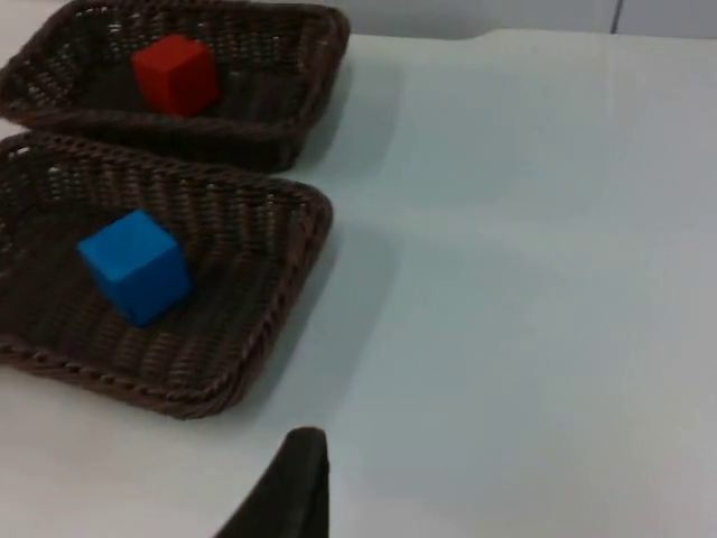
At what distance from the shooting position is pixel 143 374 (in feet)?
1.487

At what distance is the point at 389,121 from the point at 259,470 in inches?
14.04

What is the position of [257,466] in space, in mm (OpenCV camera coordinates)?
(-61, 110, 422)

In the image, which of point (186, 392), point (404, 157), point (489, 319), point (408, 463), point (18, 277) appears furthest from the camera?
point (404, 157)

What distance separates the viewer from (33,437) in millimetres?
446

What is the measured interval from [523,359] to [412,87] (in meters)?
0.326

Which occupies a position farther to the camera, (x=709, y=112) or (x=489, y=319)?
(x=709, y=112)

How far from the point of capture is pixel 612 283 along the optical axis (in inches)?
19.57

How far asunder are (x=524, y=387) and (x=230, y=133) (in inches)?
11.45

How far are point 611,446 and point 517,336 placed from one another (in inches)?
3.70

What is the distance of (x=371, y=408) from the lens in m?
0.443

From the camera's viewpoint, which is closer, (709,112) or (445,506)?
(445,506)

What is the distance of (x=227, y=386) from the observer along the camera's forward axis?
391 millimetres

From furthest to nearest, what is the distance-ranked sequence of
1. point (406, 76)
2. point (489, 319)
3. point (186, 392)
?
point (406, 76) > point (489, 319) > point (186, 392)

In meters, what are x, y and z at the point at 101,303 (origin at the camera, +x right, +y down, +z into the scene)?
(-0.185, 0.011, 0.498)

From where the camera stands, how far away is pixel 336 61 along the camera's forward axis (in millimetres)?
593

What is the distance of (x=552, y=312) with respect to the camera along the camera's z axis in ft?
1.588

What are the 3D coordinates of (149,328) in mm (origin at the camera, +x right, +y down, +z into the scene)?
(-145, 29, 479)

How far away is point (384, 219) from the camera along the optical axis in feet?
1.820

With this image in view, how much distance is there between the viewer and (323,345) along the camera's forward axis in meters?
0.478

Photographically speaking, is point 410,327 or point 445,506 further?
point 410,327

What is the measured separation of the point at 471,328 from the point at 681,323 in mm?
142

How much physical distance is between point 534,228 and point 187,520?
330mm
